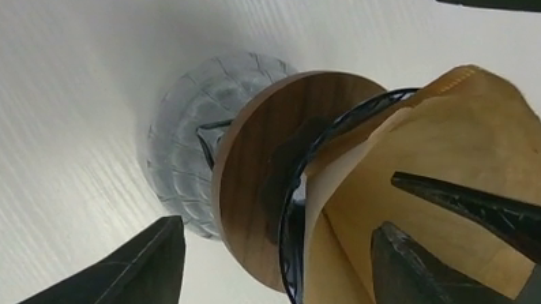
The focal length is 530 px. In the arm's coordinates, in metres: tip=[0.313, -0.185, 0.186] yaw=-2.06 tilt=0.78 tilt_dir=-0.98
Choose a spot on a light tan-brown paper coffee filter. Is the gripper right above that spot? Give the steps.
Light tan-brown paper coffee filter: pixel (469, 130)
Spot straight below the gripper: (152, 146)
Offset right in the picture ≈ 0.078 m
Offset up in the picture ≈ 0.023 m
Picture right, in the arm's axes = (cos(yaw), sin(yaw)) = (cos(-2.06), sin(-2.06)) = (-0.470, -0.883)
Picture up, in the arm's axes = (-sin(yaw), cos(yaw)) = (0.883, -0.470)
Move = offset right × picture right + offset up × picture up = 0.078 × (-0.470, -0.883) + 0.023 × (0.883, -0.470) = (-0.016, -0.080) m
Goal = tip + move = (0.313, -0.185) + (-0.016, -0.080) = (0.297, -0.265) m
Length of the move = √((-0.016)² + (-0.080)²) = 0.082 m
Lined up (within 0.02 m)? 0.082 ≥ 0.02, so no
